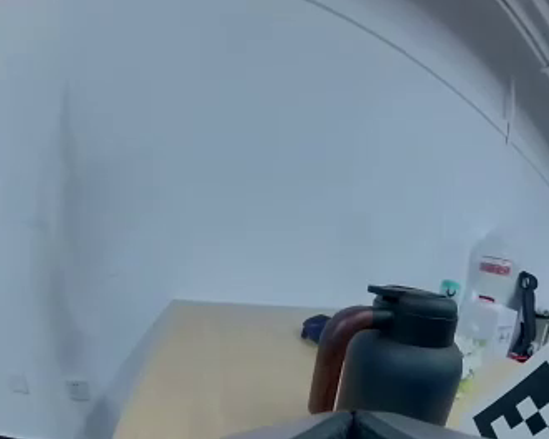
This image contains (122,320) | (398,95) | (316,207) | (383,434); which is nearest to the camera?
(383,434)

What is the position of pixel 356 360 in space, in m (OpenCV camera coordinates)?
(0.080, 0.144, 0.222)

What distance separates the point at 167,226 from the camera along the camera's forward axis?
95.5cm

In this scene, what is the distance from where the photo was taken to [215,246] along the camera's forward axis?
3.257ft

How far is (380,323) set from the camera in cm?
20.6

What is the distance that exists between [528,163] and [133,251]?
2947 millimetres

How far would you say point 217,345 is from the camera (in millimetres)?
574

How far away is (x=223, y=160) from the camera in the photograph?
40.29 inches

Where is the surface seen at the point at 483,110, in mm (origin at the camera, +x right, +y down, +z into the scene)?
(1450, -931, 1472)

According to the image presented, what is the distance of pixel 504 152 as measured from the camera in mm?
1526

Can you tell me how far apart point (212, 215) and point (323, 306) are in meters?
0.612

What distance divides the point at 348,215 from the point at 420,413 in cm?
101.3

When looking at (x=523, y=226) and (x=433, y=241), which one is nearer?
(x=433, y=241)

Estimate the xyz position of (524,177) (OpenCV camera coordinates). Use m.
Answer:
(2.157, -0.550, 1.600)

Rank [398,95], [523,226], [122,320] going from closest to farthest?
[122,320]
[398,95]
[523,226]

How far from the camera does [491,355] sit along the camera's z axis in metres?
0.550

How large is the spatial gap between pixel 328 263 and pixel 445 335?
92.0 centimetres

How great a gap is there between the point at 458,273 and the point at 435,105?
3.598 feet

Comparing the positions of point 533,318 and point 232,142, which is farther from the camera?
point 533,318

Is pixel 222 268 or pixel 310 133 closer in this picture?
pixel 222 268

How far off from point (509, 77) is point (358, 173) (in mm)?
2072

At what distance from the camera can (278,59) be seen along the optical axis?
1.105 m

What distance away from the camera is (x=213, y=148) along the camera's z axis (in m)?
1.016
